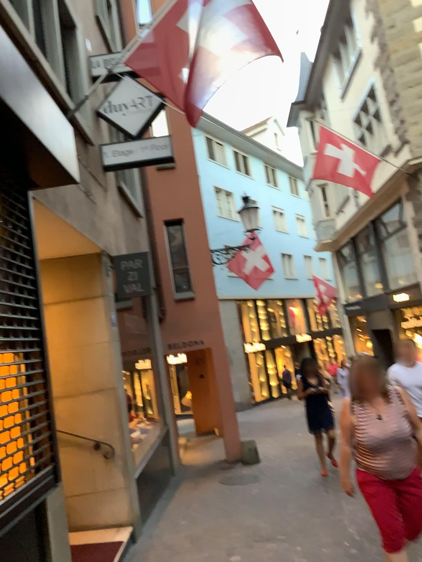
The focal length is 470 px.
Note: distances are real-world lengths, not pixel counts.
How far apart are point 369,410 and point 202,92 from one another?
2719mm

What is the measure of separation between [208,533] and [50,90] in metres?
4.20

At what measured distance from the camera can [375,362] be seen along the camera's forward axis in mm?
3146

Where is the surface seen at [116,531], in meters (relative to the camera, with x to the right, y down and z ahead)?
(-0.85, 2.33, 4.28)

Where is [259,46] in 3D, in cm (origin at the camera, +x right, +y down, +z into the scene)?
(41, -188, 387)

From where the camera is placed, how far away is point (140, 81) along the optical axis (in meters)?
4.46

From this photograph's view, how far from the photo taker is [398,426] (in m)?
2.97

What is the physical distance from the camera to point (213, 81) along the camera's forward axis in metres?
3.76

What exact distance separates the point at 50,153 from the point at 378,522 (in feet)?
10.1

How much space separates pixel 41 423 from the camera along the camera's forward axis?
2770mm

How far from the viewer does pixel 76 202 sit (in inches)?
171

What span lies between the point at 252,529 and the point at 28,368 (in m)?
3.01

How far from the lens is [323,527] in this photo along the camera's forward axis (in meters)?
4.37

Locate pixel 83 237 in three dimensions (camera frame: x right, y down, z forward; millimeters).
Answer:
(-1204, -361, 4484)

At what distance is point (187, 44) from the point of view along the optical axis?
4320 mm

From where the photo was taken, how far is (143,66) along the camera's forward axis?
14.5 ft
